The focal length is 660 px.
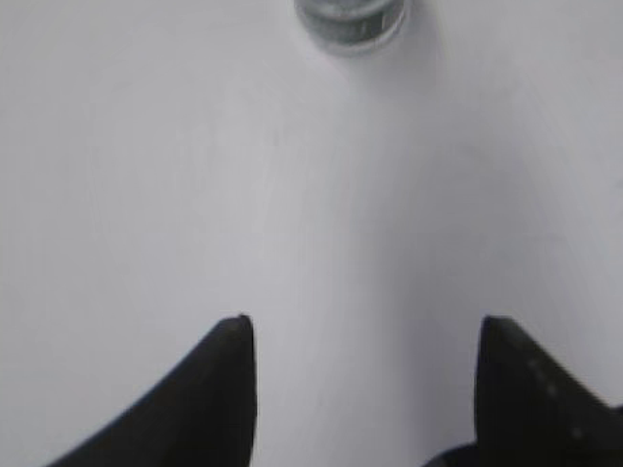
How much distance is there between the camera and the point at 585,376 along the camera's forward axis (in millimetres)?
356

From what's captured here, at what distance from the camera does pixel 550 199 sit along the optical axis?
35.4 cm

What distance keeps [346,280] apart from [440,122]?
101 mm

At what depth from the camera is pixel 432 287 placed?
36.1 cm

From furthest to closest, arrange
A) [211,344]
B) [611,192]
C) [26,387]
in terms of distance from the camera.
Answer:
1. [26,387]
2. [611,192]
3. [211,344]

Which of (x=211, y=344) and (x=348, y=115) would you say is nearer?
(x=211, y=344)

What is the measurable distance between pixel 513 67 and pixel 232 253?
185 millimetres

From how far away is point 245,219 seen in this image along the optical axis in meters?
0.367

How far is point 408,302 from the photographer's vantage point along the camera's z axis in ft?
1.189

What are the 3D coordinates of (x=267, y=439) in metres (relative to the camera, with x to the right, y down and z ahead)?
(-0.023, 0.110, 0.371)

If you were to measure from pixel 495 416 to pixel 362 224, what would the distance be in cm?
25.8

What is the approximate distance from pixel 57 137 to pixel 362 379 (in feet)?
0.698

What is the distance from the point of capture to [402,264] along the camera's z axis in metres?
0.362

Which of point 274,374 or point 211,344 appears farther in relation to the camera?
point 274,374

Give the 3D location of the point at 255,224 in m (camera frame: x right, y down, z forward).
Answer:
(-0.031, -0.005, 0.367)

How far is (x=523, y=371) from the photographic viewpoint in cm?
9.6

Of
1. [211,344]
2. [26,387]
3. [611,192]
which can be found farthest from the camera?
[26,387]

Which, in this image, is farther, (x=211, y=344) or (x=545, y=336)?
(x=545, y=336)

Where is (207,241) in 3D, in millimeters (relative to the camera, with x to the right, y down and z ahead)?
(-56, 4, 369)

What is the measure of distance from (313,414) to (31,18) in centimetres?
26.7

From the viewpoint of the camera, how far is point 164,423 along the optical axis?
0.280 ft

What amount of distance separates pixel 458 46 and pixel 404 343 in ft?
0.539

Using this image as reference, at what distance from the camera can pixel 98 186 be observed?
0.373 metres
